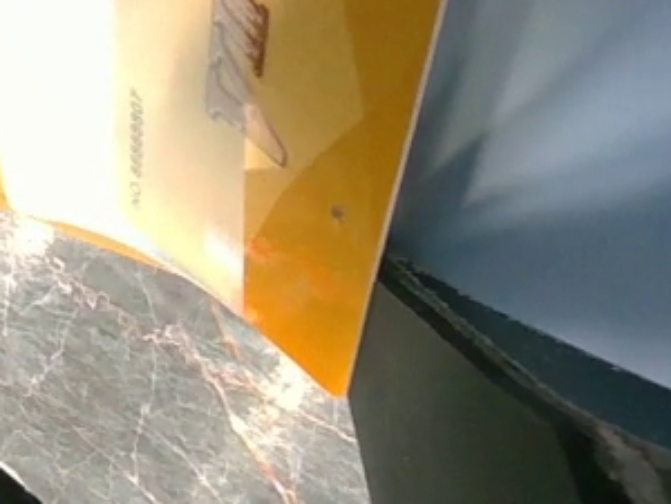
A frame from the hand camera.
What's the camera depth reading for point <506, 422>? Use inches. Answer in JSON. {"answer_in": 3.7}
Depth of point <658, 435> from the viewer? Use inches. Answer in JSON. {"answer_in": 3.3}
Length of the straight line joining point <421, 133> and point <260, 160>? Use inches. Answer in JSON. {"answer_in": 0.8}
